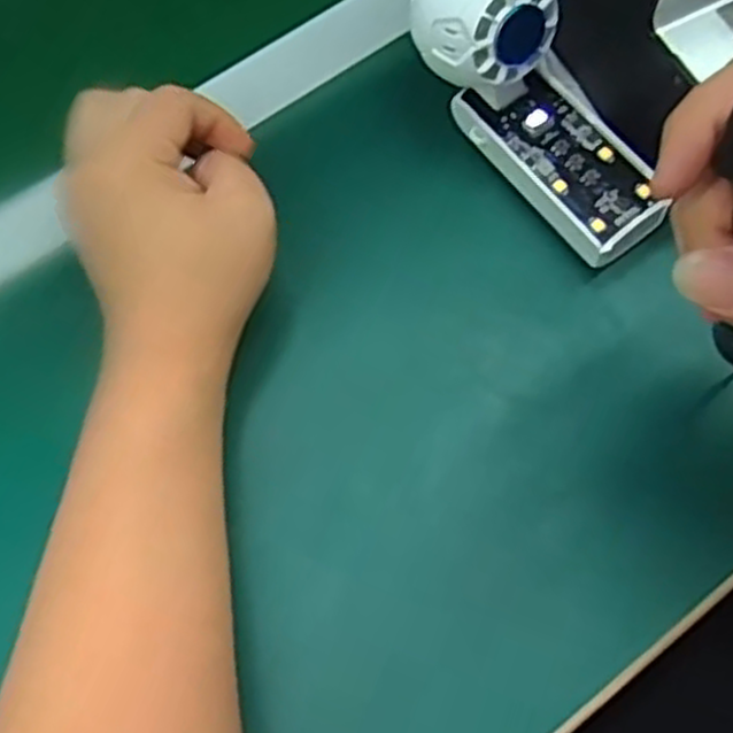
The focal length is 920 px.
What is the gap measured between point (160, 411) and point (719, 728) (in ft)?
1.342

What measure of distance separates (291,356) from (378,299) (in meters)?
0.050

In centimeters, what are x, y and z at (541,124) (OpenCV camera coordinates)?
(8.1, -11.2, 41.3)

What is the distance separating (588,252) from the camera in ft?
1.330

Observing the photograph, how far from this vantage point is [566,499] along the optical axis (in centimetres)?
38.8

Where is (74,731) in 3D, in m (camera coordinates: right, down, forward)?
(-0.090, 0.111, 0.299)

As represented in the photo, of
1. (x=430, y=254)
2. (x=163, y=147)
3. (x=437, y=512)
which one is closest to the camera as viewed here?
(x=163, y=147)

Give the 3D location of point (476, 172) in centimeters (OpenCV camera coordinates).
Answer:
(5.4, -9.5, 44.0)

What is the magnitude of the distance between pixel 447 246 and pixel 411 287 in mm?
28

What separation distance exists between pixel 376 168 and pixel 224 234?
0.114 metres

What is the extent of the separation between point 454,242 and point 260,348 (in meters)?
0.107

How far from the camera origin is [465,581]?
381 mm

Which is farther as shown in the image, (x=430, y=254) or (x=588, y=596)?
(x=430, y=254)

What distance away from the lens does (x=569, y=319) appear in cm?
41.5

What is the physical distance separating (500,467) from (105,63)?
1.959ft

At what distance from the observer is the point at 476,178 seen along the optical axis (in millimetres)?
439

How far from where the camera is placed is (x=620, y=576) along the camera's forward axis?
1.244 ft

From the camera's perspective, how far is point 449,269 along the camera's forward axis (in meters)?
0.426

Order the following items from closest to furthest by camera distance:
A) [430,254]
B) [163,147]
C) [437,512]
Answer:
1. [163,147]
2. [437,512]
3. [430,254]

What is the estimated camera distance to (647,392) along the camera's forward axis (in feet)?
1.309

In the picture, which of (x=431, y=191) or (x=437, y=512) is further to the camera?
(x=431, y=191)

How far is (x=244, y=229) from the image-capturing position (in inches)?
14.38
